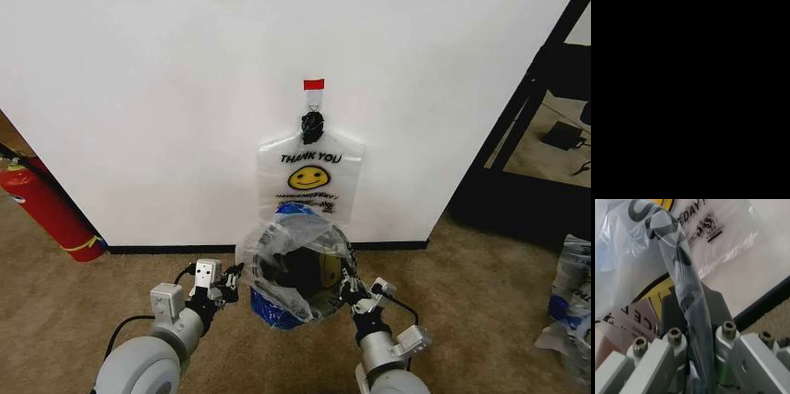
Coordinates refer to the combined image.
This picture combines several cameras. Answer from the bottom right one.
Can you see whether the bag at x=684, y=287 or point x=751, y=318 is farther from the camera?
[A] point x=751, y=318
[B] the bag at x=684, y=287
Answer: [A]
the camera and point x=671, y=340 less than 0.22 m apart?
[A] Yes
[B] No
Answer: [A]
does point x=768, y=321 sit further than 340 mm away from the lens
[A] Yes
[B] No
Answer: [A]
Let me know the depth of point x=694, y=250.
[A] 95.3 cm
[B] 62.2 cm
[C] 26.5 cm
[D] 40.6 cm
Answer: [D]
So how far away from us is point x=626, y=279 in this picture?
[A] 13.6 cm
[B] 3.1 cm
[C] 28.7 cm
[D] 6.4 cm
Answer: [A]
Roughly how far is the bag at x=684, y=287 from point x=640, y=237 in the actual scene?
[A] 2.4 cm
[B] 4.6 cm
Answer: [B]
